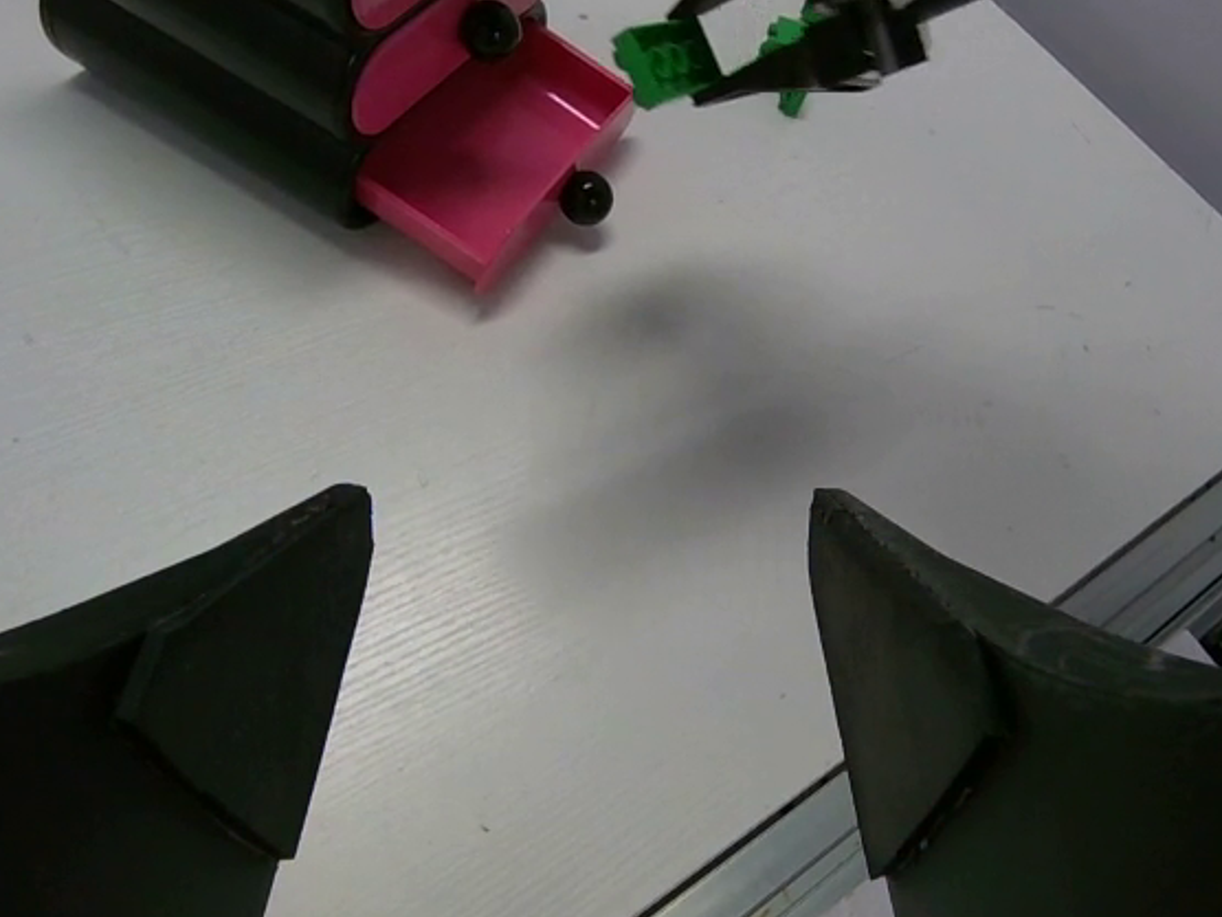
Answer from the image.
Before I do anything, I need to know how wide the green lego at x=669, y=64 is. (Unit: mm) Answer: Approximately 30mm.
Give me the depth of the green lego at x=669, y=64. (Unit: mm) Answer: Roughly 345mm.
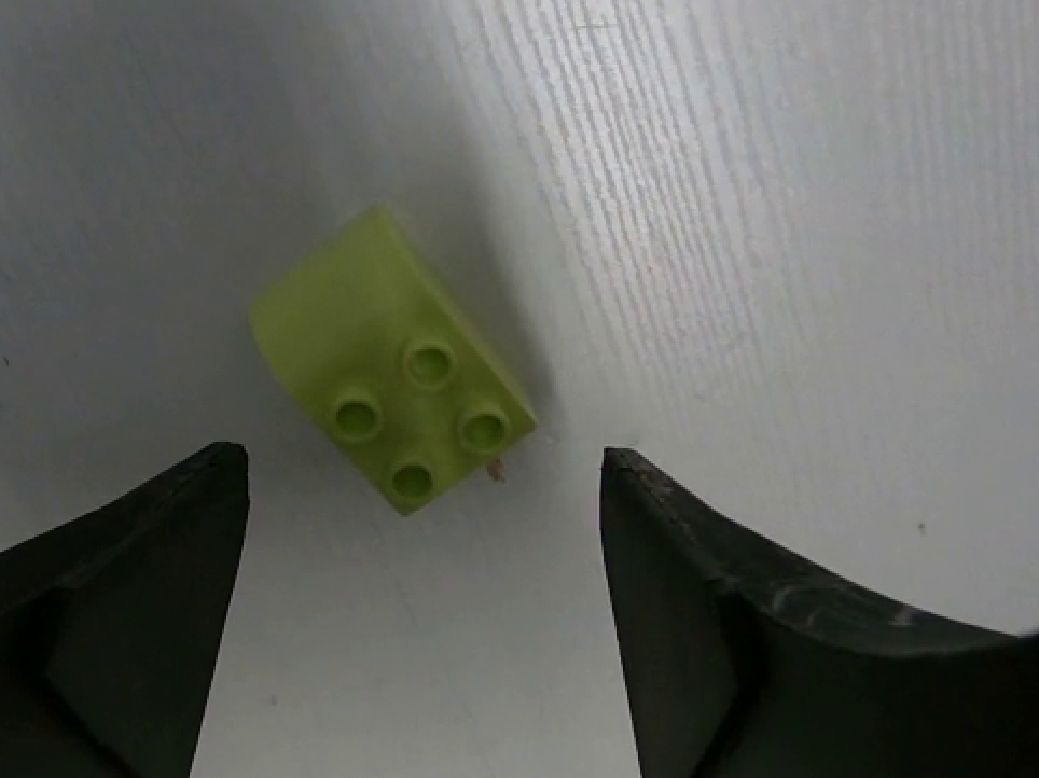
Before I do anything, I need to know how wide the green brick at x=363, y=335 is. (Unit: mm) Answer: Approximately 32mm.
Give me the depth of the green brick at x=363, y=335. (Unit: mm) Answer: Roughly 147mm.
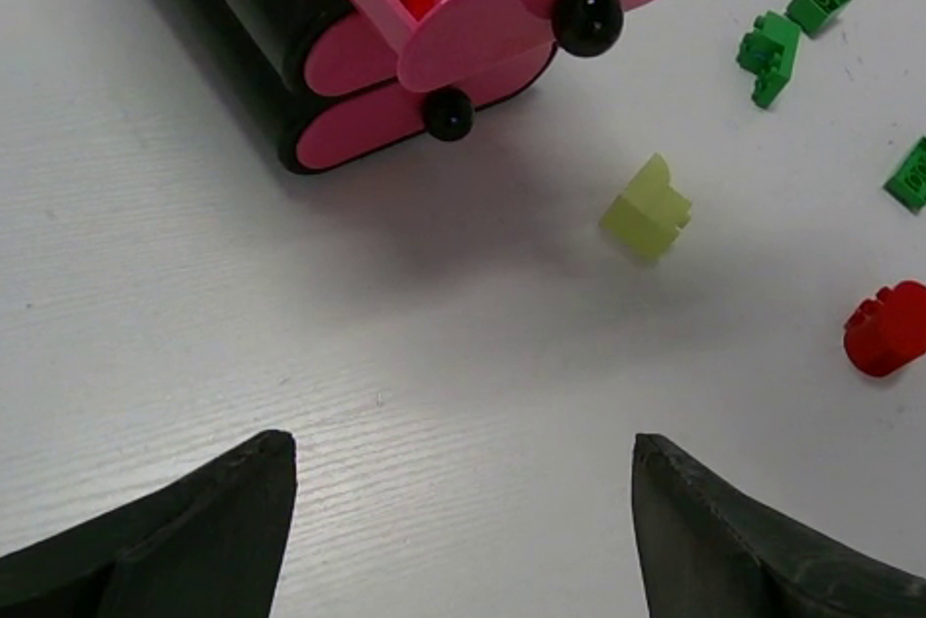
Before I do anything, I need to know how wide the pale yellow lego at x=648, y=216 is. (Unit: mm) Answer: Approximately 41mm.
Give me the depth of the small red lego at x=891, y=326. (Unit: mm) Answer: Roughly 471mm.
